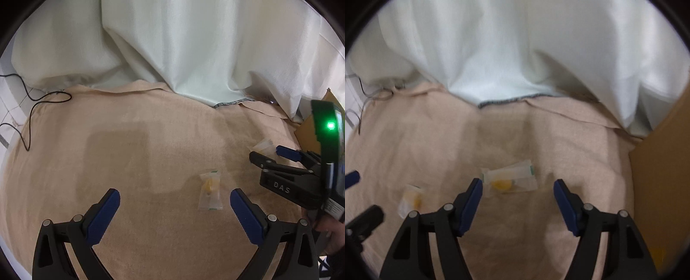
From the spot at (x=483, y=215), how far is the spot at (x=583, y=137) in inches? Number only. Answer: 6.2
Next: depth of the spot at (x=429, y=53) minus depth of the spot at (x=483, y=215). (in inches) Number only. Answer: 1.3
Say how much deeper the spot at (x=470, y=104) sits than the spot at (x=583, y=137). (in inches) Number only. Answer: 1.3
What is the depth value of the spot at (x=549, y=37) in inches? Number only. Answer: 4.4
